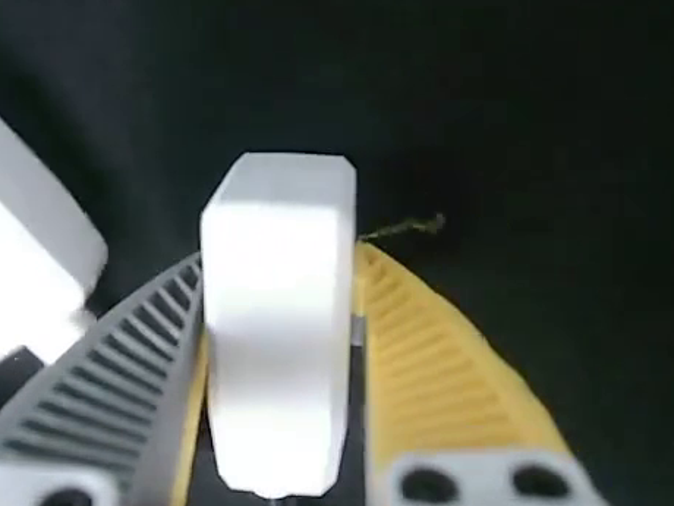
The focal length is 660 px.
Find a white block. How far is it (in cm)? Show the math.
Location: (277, 222)
Endpoints: (206, 323), (348, 328)
Span in the image = √((348 − 206)² + (328 − 323)²) = 142 px
Actual span ≈ 2.2 cm
Distance = focal length × actual span ÷ span in the image = 660 × 2.2 ÷ 142 = 10.2 cm
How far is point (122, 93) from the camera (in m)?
0.11
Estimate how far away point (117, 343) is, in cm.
9.8
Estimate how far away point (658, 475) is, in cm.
13.2
